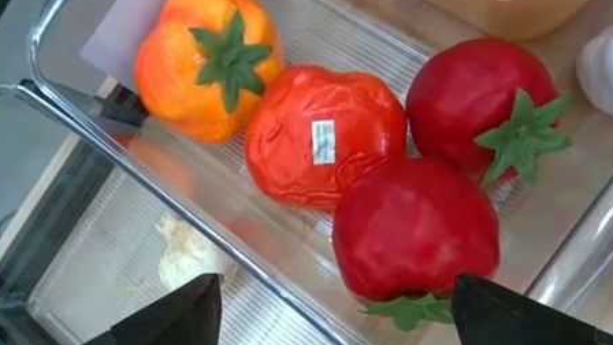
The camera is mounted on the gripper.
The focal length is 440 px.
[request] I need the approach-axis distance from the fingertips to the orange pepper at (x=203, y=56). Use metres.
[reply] 0.131 metres
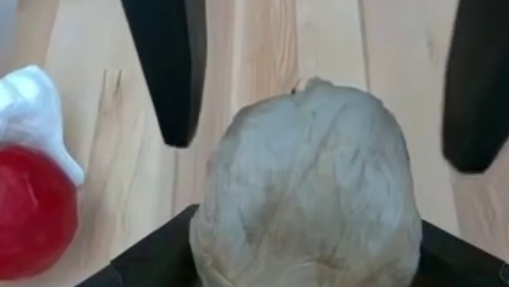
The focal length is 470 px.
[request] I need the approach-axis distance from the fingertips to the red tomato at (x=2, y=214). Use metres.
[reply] 0.096 metres
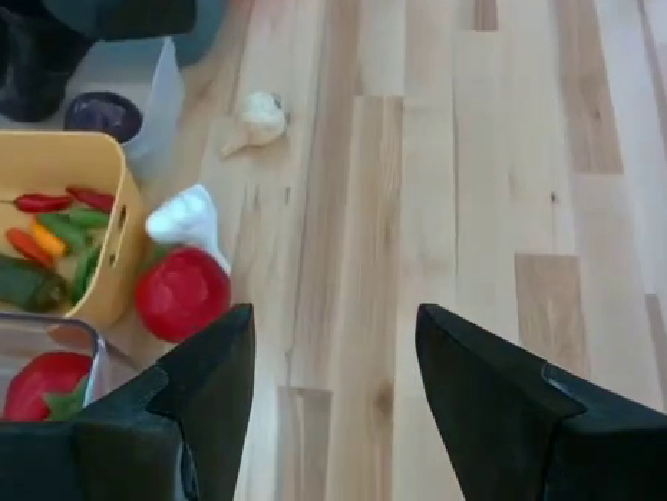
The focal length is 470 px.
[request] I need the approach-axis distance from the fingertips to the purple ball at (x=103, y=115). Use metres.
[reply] 0.299 metres
